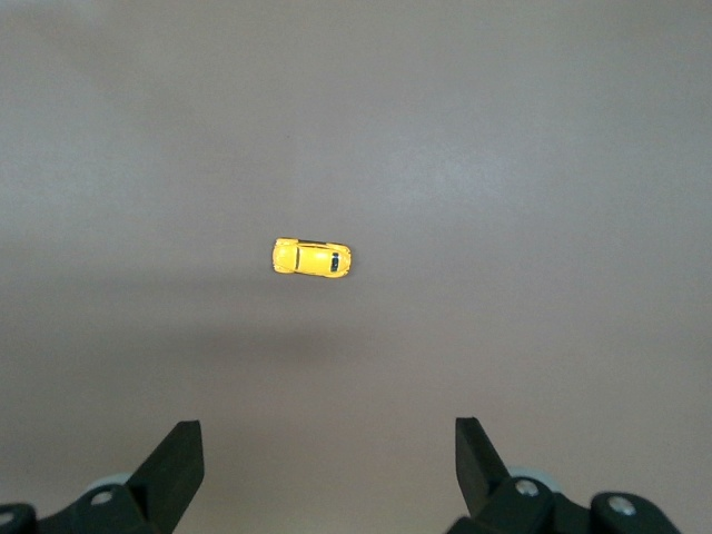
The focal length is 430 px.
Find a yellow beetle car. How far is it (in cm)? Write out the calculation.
Position in the image: (315, 258)
Endpoints: (272, 254), (351, 261)
Span in the image = √((351 − 272)² + (261 − 254)²) = 79 px
Actual span ≈ 10.5 cm
Depth = focal length × actual span / span in the image = 430 × 10.5 / 79 = 57.2 cm
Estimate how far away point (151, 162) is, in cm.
58.7
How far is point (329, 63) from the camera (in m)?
0.564
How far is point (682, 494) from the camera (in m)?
0.627
